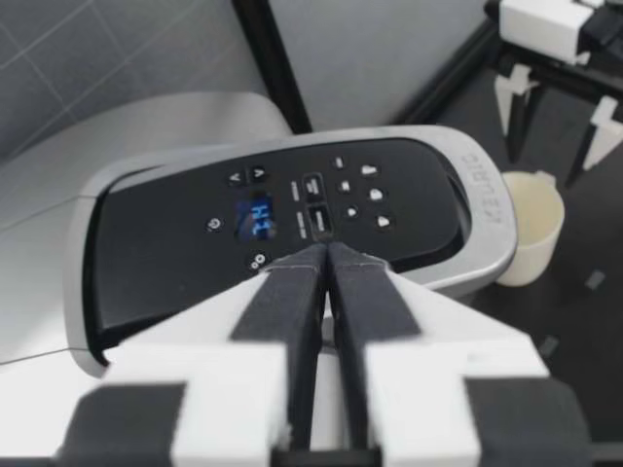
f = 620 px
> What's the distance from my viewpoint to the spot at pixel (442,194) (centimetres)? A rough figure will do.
Looks like 29 cm.
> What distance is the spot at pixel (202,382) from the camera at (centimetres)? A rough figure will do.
The spot at pixel (202,382) sits about 6 cm away.
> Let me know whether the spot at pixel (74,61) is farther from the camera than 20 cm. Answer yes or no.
Yes
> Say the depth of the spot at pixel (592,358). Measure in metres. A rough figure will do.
Depth: 0.52 m.
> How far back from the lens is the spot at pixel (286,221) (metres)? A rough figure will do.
Depth: 0.29 m.
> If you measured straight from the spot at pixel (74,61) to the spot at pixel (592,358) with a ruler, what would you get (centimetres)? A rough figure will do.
Roughly 46 cm in a straight line.
